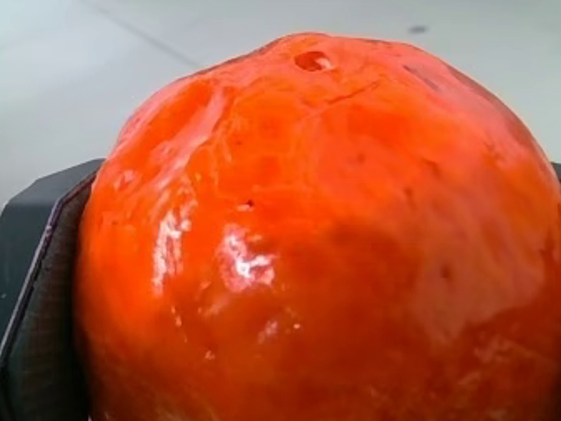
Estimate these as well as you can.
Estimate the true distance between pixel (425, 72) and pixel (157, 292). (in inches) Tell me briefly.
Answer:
The Euclidean distance from pixel (425, 72) to pixel (157, 292) measures 1.5 in.
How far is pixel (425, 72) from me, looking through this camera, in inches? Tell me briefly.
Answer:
From where the picture was taken, pixel (425, 72) is about 3.0 in away.
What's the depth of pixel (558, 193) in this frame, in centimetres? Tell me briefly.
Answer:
From the lens, pixel (558, 193) is about 7.5 cm away.
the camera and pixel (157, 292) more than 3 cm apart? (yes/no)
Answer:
yes
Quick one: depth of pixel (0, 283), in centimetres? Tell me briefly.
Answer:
In camera coordinates, pixel (0, 283) has a depth of 6.3 cm.
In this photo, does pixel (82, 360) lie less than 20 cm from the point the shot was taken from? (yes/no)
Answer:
yes
